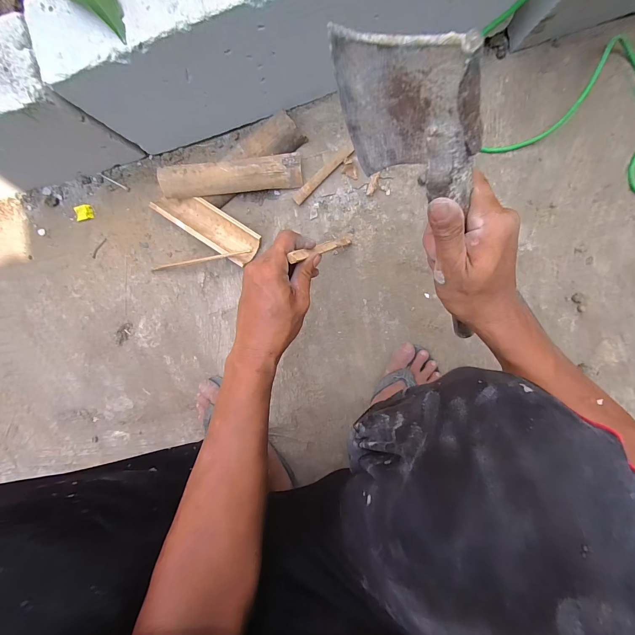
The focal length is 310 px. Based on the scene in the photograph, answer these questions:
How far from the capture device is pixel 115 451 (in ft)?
2.106

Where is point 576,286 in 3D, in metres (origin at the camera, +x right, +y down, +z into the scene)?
(0.445, -0.053, 0.529)

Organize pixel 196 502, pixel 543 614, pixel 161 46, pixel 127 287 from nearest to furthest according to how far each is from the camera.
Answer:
1. pixel 543 614
2. pixel 196 502
3. pixel 161 46
4. pixel 127 287

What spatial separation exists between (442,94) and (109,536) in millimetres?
418

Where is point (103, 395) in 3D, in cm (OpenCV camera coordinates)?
(-43.8, 16.0, 63.0)

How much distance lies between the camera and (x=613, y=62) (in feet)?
1.540

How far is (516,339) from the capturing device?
262 mm

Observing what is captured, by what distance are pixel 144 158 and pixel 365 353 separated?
0.530m

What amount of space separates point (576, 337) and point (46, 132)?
2.906 ft

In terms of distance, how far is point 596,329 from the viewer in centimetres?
54.1

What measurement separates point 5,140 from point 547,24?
77.4 cm

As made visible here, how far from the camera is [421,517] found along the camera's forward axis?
13.1 centimetres

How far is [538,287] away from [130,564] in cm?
66.0

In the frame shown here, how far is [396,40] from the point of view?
179 mm

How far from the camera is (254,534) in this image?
0.871ft

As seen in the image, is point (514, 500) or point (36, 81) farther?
point (36, 81)

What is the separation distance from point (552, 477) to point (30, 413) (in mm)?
891

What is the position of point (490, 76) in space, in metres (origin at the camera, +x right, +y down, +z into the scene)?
(0.277, -0.387, 0.492)

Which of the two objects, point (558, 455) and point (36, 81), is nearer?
point (558, 455)

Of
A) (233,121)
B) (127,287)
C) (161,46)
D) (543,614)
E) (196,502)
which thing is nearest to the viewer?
(543,614)

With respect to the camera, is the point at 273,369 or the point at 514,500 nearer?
the point at 514,500

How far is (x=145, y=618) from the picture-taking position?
223 millimetres

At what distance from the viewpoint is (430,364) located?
0.526m
